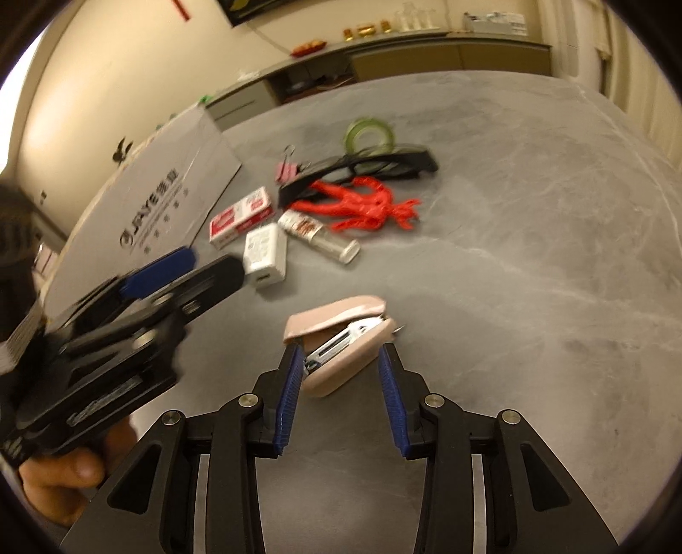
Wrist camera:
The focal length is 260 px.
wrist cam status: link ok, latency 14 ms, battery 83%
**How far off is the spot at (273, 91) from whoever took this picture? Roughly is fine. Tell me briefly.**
That's 120 centimeters.

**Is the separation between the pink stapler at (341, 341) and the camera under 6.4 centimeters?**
no

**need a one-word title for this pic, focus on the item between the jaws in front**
Stapler

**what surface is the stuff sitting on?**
grey marble-look tabletop

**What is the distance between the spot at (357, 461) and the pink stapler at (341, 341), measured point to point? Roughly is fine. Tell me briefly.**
The distance is about 7 centimeters.

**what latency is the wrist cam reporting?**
14 ms

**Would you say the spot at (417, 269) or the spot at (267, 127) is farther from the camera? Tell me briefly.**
The spot at (267, 127) sits farther back.

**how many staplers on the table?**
just one

